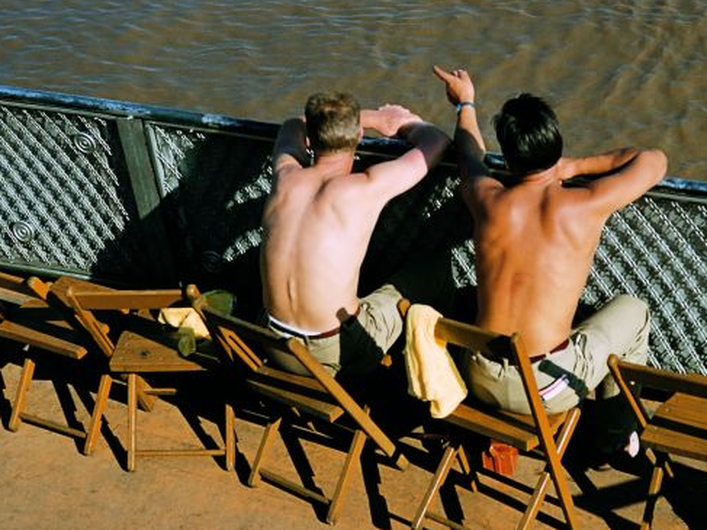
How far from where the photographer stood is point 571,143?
870 centimetres

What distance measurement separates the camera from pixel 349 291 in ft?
14.1

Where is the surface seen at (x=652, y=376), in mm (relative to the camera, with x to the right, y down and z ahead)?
(985, 369, 3391)

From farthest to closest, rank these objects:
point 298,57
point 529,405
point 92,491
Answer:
point 298,57 > point 92,491 > point 529,405

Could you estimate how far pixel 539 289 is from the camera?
386cm

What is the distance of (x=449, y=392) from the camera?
12.6 ft

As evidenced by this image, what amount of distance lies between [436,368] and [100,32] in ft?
29.3

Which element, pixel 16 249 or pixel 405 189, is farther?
pixel 16 249

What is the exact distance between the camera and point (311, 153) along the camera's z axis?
4.45 m

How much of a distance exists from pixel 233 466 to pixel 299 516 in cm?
42

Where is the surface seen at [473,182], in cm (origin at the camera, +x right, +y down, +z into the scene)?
(48, -33, 412)

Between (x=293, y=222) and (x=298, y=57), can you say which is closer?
(x=293, y=222)

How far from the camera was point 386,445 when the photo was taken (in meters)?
4.19

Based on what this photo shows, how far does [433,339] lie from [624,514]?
1.14 metres

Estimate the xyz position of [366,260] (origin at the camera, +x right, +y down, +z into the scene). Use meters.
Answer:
(0.06, -0.02, 5.01)

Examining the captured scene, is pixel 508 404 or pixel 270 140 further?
pixel 270 140

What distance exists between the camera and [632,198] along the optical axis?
3.87 m

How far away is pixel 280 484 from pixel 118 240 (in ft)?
6.34

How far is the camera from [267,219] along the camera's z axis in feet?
14.4

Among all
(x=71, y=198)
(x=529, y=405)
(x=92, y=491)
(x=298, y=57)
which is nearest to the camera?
(x=529, y=405)

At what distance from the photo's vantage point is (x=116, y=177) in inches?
213

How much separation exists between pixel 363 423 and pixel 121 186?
209 cm

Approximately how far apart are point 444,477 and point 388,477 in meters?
0.40
